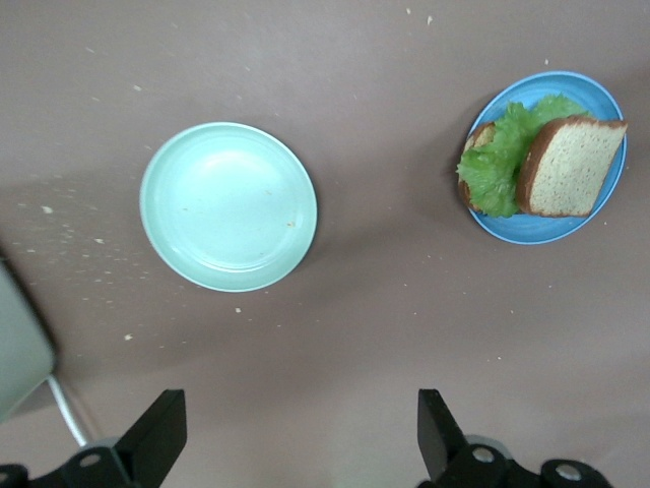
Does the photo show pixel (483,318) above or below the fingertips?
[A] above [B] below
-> A
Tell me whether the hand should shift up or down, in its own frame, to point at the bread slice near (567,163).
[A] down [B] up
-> B
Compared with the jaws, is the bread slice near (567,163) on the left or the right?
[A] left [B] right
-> B
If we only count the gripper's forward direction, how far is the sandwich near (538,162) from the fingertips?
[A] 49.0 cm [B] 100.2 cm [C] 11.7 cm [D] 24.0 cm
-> D
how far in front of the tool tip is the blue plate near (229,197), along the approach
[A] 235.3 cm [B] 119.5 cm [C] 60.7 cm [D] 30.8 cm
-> D
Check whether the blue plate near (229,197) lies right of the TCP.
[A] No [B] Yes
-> A
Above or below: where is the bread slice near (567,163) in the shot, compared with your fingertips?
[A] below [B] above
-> B
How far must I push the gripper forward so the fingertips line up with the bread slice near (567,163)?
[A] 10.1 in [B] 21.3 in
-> A
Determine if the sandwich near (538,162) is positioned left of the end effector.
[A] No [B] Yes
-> A
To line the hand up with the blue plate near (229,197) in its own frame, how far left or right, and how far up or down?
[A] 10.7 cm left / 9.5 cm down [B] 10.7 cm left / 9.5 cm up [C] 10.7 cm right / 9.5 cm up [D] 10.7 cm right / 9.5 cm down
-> B
